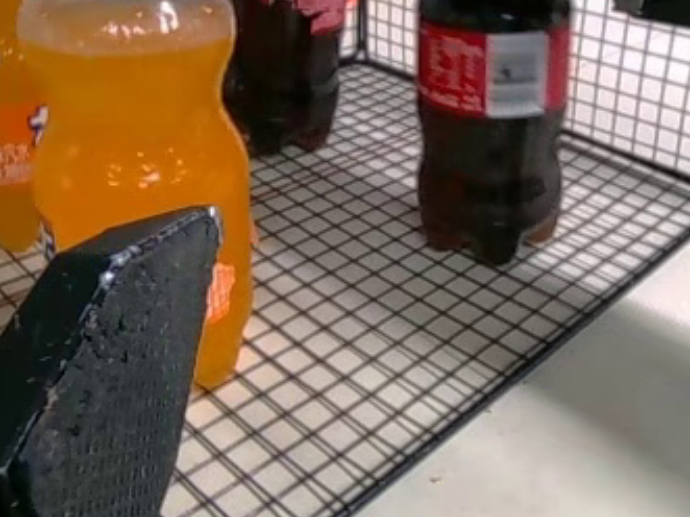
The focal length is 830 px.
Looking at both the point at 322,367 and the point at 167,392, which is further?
the point at 322,367

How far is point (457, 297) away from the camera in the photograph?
31.8 cm

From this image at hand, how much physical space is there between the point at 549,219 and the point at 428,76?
0.262ft

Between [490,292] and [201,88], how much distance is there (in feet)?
0.480

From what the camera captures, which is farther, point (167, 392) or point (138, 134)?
point (138, 134)

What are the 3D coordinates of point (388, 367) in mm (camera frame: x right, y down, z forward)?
(15, 37, 285)

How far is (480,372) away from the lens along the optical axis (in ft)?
0.928

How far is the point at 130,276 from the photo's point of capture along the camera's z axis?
3.05 inches

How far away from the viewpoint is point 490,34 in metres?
0.277

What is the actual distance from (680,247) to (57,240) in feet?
0.829

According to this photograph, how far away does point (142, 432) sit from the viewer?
0.081m

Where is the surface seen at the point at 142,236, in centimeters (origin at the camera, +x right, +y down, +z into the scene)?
(-2.0, -0.2, 8.4)

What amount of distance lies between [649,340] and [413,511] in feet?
0.386

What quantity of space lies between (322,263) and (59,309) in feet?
0.866

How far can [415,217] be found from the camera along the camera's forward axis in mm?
368

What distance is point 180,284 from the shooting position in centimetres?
9.1

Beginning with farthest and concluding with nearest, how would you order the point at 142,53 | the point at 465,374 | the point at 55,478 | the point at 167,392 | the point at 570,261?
the point at 570,261 > the point at 465,374 > the point at 142,53 > the point at 167,392 > the point at 55,478

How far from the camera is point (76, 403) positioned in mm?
68

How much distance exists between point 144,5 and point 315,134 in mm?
196

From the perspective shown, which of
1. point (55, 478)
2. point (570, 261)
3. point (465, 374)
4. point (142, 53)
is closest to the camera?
point (55, 478)

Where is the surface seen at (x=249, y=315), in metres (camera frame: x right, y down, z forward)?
(-0.031, 0.018, 0.279)

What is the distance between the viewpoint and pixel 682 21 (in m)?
0.231

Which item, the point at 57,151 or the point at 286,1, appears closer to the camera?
the point at 57,151
